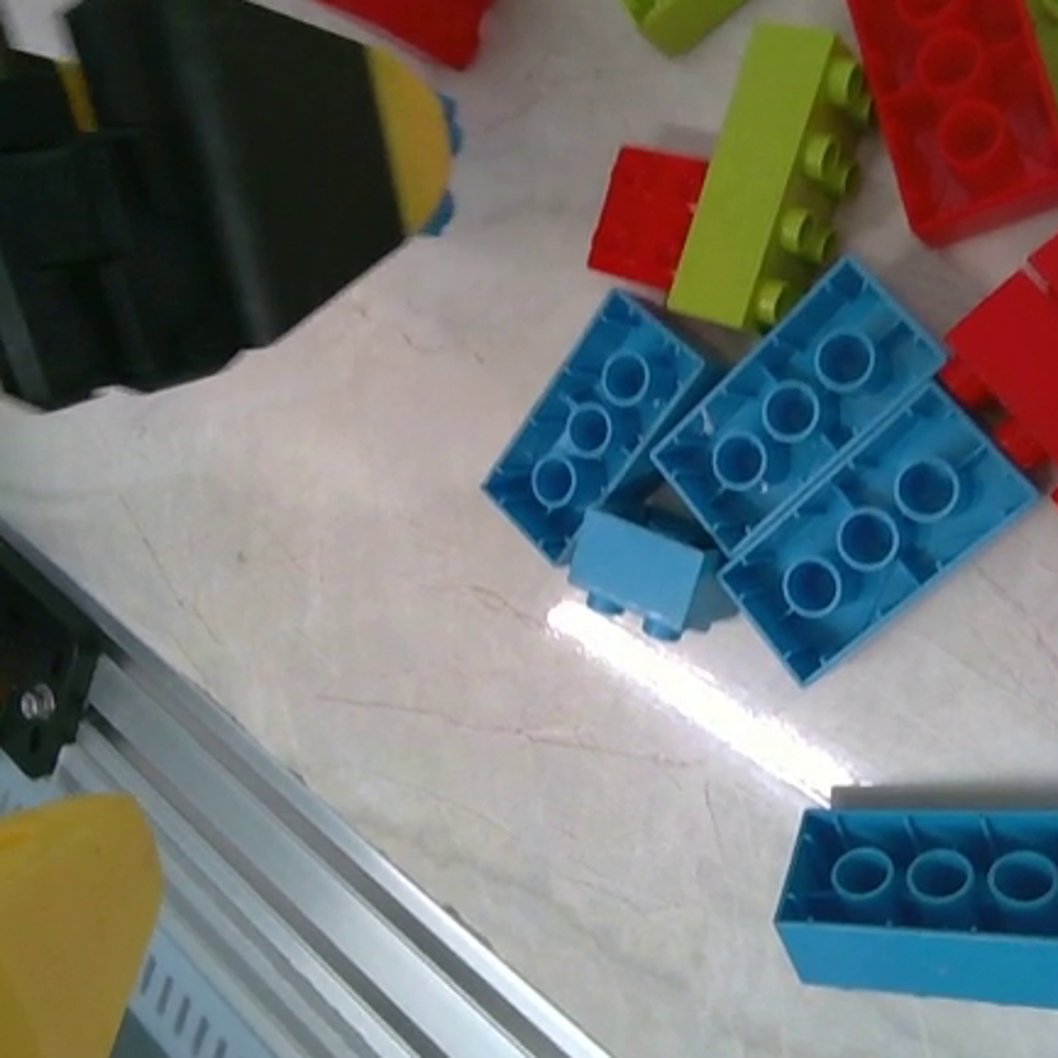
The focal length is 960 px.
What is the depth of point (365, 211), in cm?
17.8
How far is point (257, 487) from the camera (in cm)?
32.7
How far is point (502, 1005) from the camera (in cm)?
27.5
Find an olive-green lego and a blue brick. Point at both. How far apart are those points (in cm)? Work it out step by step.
Olive-green lego: at (780, 179), depth ~ 20.1 cm
Blue brick: at (981, 907), depth ~ 18.7 cm
Difference in the image plane ~ 15.2 cm
Depth difference = 20.1 - 18.7 = 1.4 cm
Distance = sqrt(difference in the image plane**2 + depth difference**2) = sqrt(15.2**2 + 1.4**2) = 15.3 cm
